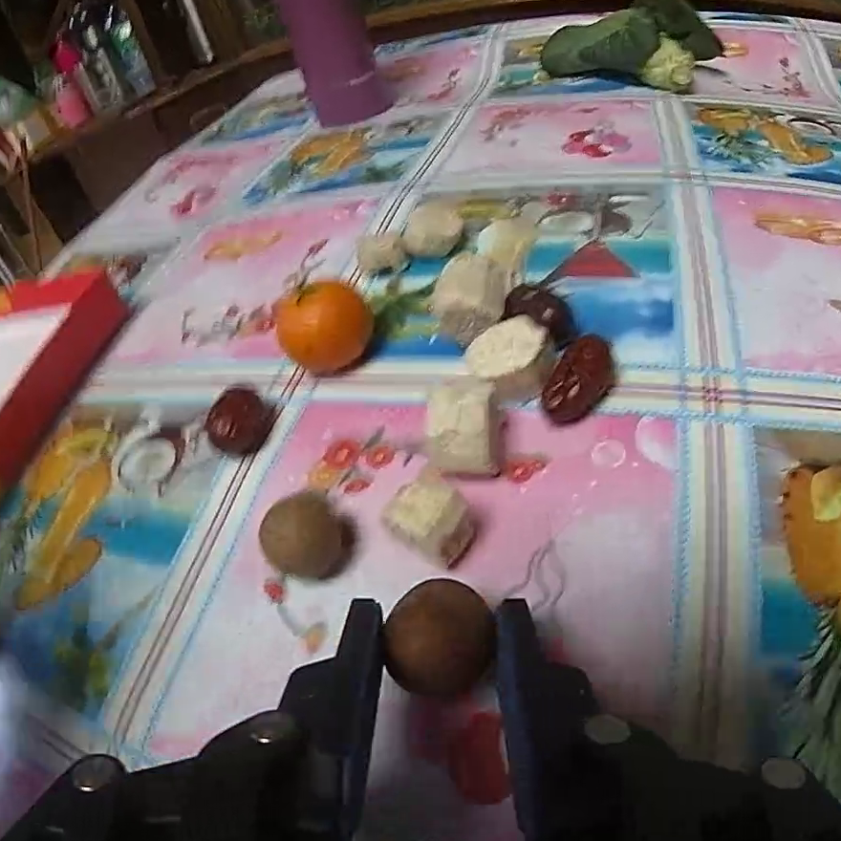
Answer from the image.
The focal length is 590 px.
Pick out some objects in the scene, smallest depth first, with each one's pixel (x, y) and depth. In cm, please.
1. beige cube: [427, 514]; 13.9 cm
2. beige cube: [463, 421]; 15.3 cm
3. dark red dried date: [584, 373]; 16.5 cm
4. beige cube: [516, 355]; 17.2 cm
5. dark red dried date: [540, 304]; 18.4 cm
6. beige cube: [468, 295]; 18.7 cm
7. dark red dried date: [239, 421]; 18.9 cm
8. beige cube: [432, 229]; 23.5 cm
9. beige cube: [379, 253]; 23.9 cm
10. beige cube: [507, 243]; 24.0 cm
11. green leafy vegetable: [620, 42]; 33.3 cm

